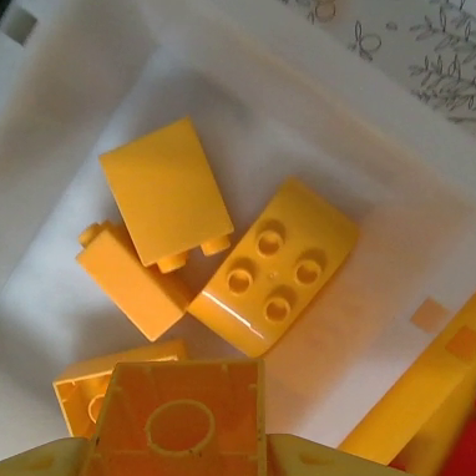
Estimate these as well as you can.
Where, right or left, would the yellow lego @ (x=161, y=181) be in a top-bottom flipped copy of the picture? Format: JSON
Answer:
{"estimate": "left"}
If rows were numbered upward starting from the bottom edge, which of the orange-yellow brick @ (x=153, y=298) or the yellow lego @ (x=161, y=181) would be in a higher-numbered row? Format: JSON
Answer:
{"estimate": "the yellow lego"}
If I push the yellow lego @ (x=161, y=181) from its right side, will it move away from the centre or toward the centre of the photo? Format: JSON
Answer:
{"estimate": "away from the centre"}
